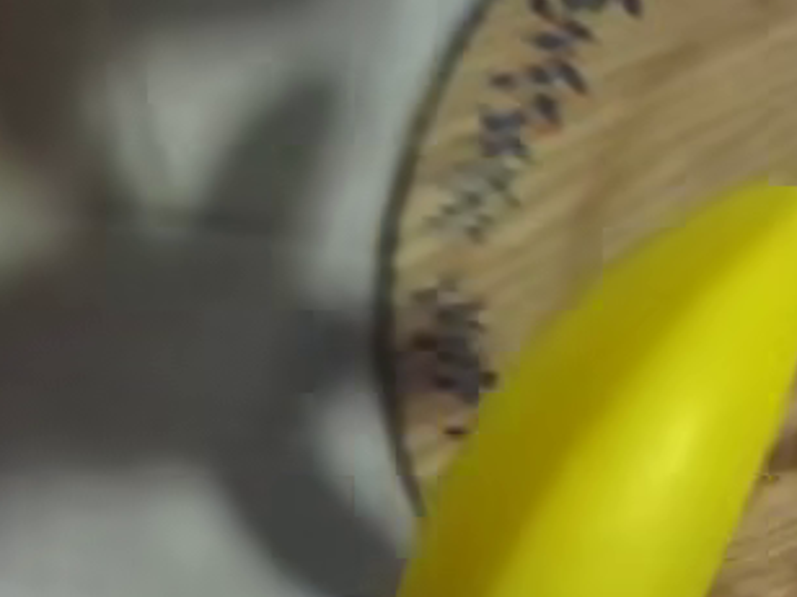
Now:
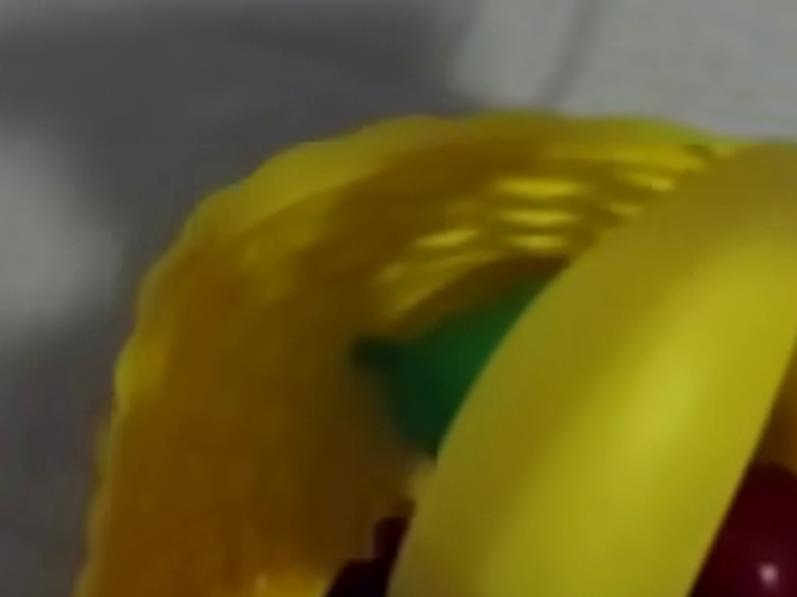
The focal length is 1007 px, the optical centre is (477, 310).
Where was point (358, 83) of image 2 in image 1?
out of view
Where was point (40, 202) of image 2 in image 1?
out of view
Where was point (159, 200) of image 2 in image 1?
out of view
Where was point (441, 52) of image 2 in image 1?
out of view
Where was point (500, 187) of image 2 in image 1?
out of view
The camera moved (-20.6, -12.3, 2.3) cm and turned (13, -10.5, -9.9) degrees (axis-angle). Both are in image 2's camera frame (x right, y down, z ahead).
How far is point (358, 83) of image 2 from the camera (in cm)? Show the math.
Same point in image 1: out of view, so can't triangulate
Depth by eye: about 30.6 cm
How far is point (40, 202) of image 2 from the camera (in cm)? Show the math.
Same point in image 1: out of view, so can't triangulate
Depth by eye: about 30.7 cm
